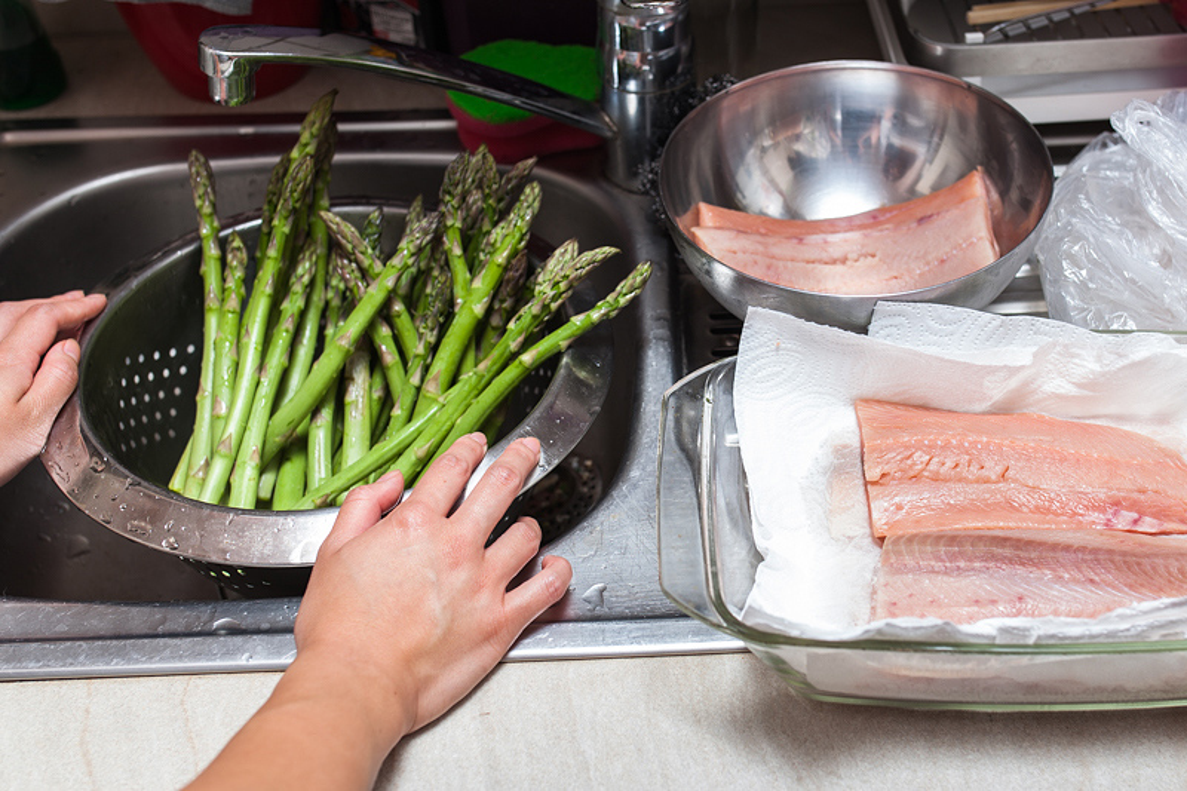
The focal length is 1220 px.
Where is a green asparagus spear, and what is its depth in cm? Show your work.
Pixel: (255, 337)
Edge pixels: (211, 500), (303, 159)
Size in pixels = √((303 - 211)² + (500 - 159)²) = 353 px
Real size ≈ 18.9 cm
Distance from the camera = focal length · real size / size in pixels = 1220 · 18.9 / 353 = 65.3 cm
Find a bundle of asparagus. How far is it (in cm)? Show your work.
Pixel: (370, 328)
Edge pixels: (169, 484), (610, 248)
Size in pixels = √((610 - 169)² + (484 - 248)²) = 500 px
Real size ≈ 26.9 cm
Distance from the camera = focal length · real size / size in pixels = 1220 · 26.9 / 500 = 65.6 cm
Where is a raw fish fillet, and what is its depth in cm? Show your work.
Pixel: (859, 242)
Edge pixels: (702, 248), (993, 236)
Size in pixels = √((993 - 702)² + (248 - 236)²) = 291 px
Real size ≈ 15.3 cm
Distance from the camera = focal length · real size / size in pixels = 1220 · 15.3 / 291 = 64.1 cm
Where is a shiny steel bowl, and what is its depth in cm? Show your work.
Pixel: (852, 171)
Edge pixels: (659, 174), (1051, 165)
Size in pixels = √((1051 - 659)² + (174 - 165)²) = 392 px
Real size ≈ 22.8 cm
Distance from the camera = focal length · real size / size in pixels = 1220 · 22.8 / 392 = 71.0 cm
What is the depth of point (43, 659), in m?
0.533
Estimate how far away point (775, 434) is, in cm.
54.0
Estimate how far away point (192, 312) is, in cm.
71.0
